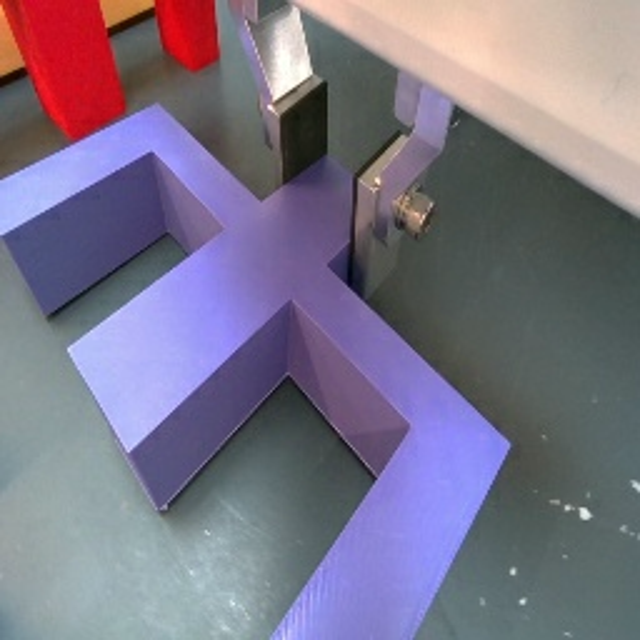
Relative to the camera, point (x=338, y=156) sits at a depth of 19.8 centimeters.
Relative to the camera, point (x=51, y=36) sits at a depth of 16.2 centimeters.
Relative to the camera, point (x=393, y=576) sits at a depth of 8.3 centimeters.
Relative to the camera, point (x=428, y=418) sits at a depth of 10.1 centimeters.
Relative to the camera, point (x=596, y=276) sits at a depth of 17.3 centimeters.
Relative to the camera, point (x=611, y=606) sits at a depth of 11.2 centimeters.
